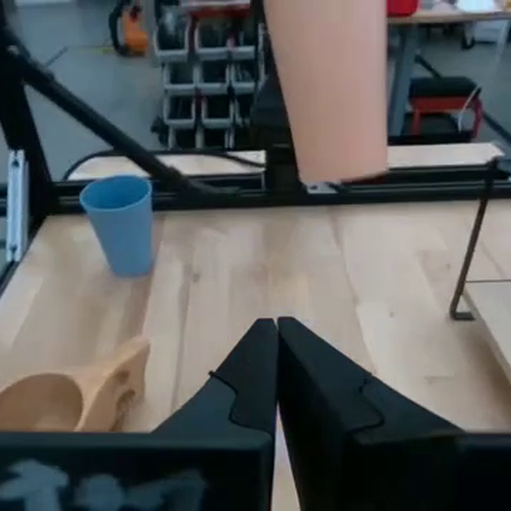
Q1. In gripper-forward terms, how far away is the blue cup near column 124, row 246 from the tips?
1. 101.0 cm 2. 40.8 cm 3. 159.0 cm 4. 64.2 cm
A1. 2. 40.8 cm

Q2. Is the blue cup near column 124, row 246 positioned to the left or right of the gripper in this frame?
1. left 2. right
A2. 1. left

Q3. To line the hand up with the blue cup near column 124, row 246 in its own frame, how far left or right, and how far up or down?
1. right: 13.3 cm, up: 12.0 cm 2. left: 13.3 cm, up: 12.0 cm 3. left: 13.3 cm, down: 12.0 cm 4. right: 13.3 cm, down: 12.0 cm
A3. 3. left: 13.3 cm, down: 12.0 cm

